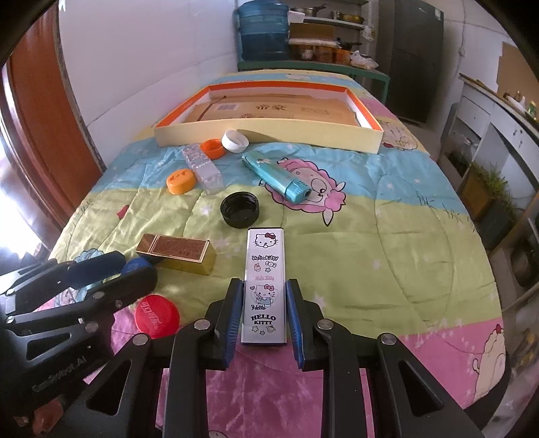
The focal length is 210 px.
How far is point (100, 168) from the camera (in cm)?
24.6
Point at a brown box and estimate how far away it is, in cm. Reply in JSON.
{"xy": [186, 254], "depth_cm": 13.0}
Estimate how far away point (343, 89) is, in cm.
33.7
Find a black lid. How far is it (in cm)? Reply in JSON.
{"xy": [240, 210], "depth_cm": 16.5}
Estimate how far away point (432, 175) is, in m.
0.205
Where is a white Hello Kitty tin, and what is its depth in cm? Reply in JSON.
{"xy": [264, 314], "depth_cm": 11.5}
